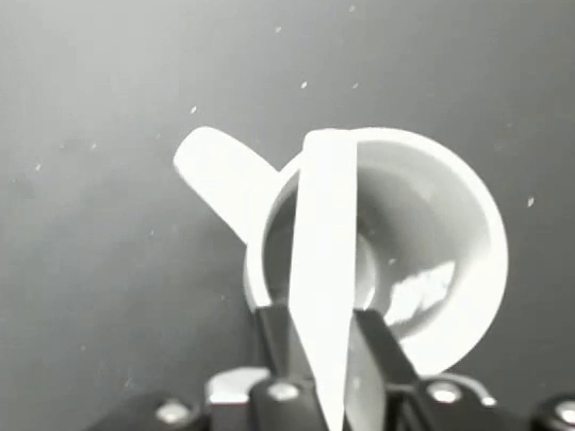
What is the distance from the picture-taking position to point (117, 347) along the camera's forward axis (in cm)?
36.9

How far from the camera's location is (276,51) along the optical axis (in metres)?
0.397

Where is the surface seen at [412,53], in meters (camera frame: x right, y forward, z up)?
(0.060, 0.407, 0.080)

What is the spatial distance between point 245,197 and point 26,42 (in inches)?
6.68

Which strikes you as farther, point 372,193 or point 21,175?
point 21,175

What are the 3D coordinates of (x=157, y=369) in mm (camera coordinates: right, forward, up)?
(-63, 370, -75)

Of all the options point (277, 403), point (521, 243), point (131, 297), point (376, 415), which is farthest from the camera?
point (521, 243)

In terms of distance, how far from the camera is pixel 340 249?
162 mm

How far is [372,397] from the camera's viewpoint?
0.148 metres

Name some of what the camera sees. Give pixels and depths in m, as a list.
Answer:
- white spoon (328,215): 0.163 m

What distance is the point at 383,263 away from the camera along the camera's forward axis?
0.366 meters

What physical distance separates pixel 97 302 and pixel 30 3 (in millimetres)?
153

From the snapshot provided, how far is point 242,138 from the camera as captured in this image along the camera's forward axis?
0.390m

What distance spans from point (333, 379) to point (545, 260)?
0.275 m

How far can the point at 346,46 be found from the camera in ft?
1.321

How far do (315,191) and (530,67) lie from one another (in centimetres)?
28.2

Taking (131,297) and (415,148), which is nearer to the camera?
(415,148)

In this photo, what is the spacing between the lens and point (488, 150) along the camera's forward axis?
40.6cm
